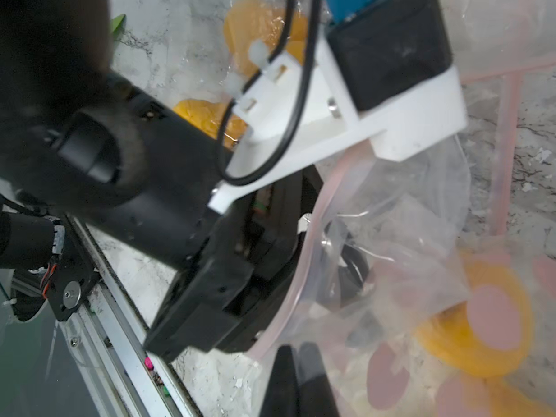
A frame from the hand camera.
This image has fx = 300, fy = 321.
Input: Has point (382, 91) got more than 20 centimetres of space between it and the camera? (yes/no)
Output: no
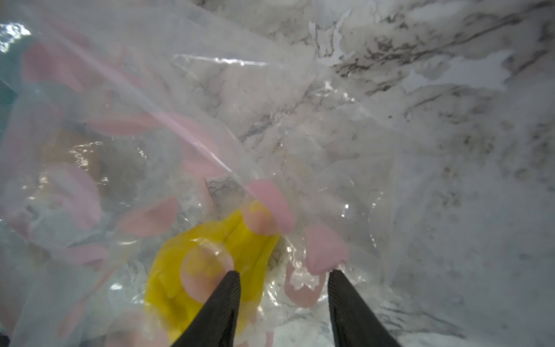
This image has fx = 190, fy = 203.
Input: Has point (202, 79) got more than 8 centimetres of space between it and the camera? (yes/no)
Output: yes
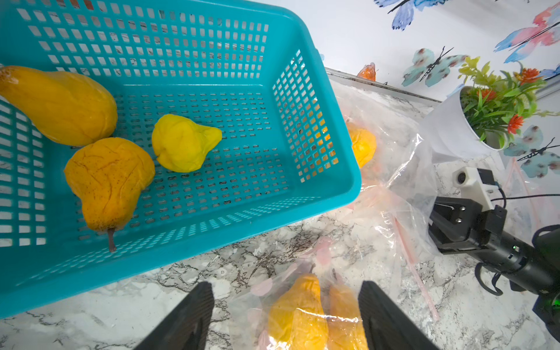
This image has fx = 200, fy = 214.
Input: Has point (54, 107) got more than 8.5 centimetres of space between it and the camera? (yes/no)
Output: yes
